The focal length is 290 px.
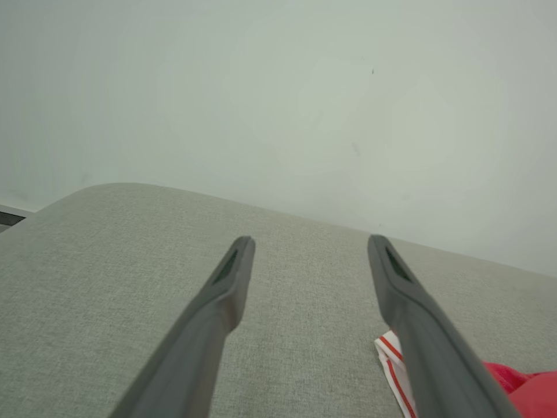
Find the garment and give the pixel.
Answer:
(548, 395)

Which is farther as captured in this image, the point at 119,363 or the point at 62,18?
the point at 62,18

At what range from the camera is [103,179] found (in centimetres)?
66.0

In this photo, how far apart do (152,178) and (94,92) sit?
7.79 inches

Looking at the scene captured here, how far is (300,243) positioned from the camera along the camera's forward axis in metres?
0.331

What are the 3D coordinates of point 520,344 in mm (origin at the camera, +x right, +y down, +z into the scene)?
(229, 130, 246)

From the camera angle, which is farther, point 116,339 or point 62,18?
point 62,18

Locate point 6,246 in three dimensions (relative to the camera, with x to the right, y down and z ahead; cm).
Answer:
(-24.9, 3.4, 27.1)

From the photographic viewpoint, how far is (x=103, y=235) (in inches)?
11.78

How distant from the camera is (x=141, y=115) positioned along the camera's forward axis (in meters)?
0.587

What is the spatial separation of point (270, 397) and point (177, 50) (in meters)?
0.568

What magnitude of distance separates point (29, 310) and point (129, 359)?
89 mm

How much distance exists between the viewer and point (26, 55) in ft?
1.779

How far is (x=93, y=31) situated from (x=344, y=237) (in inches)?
22.73

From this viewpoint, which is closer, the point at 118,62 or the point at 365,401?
the point at 365,401

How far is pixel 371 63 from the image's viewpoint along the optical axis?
48.7cm

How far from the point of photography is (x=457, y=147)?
1.694ft

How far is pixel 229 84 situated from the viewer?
545 mm
